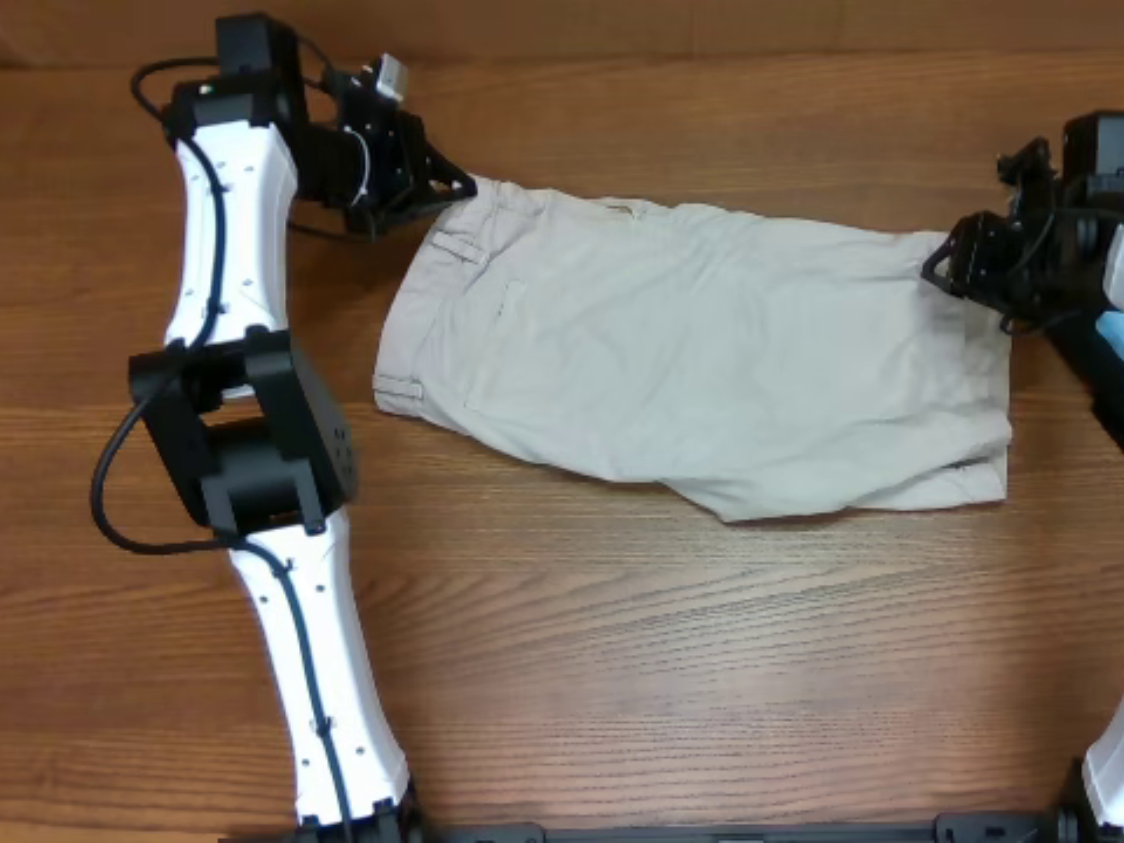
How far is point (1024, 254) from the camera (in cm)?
83.3
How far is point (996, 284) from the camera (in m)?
0.865
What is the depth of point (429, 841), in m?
0.705
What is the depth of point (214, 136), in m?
0.689
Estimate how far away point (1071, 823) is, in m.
0.698
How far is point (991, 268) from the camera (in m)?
0.863
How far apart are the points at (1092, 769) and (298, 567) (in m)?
0.516
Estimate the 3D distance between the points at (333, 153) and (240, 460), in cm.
29.1
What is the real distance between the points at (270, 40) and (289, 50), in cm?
2.3
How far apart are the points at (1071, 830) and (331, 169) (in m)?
0.704
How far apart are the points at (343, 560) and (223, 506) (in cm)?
8.4
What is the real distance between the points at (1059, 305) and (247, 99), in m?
0.641
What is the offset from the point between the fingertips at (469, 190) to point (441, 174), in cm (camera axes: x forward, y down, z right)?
-2.3, -0.9, -1.9
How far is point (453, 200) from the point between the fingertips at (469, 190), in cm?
3.5
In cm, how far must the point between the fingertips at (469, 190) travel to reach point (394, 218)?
8.7
